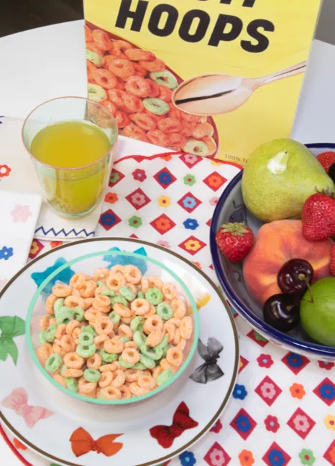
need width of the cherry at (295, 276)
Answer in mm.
roughly 27 millimetres
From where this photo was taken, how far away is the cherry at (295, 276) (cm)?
roughly 63.2 centimetres
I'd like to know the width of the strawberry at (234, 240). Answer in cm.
roughly 3.2 centimetres
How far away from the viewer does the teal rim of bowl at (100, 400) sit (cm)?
roughly 58.5 centimetres
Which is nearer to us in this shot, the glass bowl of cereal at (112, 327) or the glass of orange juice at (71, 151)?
the glass bowl of cereal
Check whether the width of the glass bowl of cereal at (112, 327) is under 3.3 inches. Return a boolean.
false
